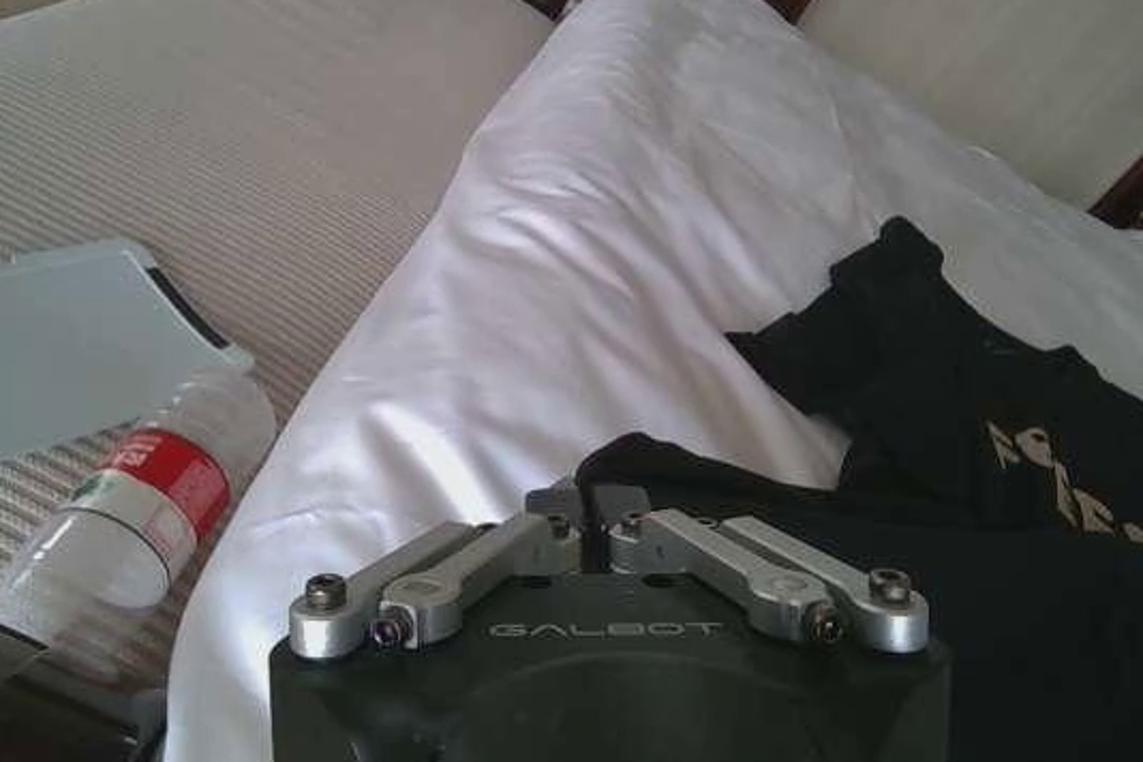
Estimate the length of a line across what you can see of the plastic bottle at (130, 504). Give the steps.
Real size ≈ 6.0 cm
Edges: (89, 475), (194, 549)
Size in pixels = √((194 - 89)² + (549 - 475)²) = 128 px
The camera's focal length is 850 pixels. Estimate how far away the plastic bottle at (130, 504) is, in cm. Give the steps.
Distance = focal length · real size / size in pixels = 850 · 6.0 / 128 = 39.8 cm
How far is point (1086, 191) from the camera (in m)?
3.525
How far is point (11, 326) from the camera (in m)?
0.494
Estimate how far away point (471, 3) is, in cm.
139.8
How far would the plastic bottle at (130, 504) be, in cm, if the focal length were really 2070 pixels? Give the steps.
Distance = focal length · real size / size in pixels = 2070 · 6.0 / 128 = 97.0 cm
